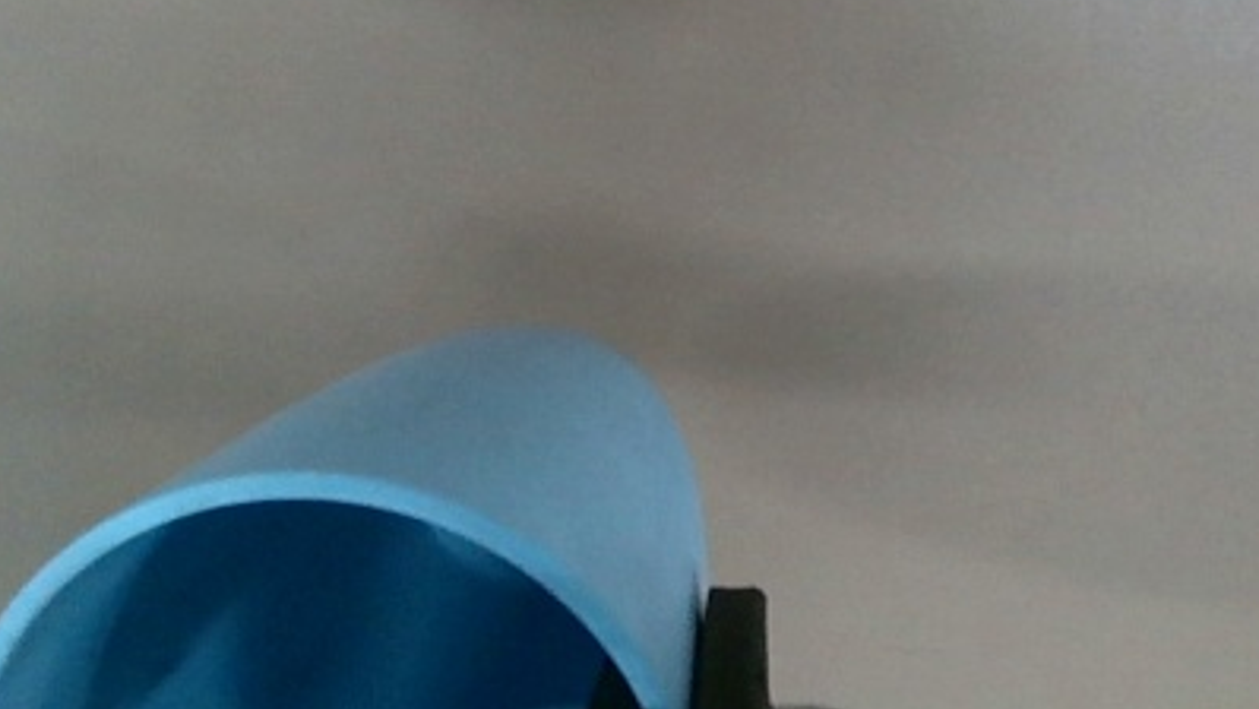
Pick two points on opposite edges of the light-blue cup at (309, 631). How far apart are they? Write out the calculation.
True size ≈ 7.5 cm
Opposite edges: (0, 620), (692, 646)
Size in pixels = √((692 − 0)² + (646 − 620)²) = 692 px
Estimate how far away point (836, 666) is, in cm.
30.6
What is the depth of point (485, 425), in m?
0.16
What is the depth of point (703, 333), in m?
0.28
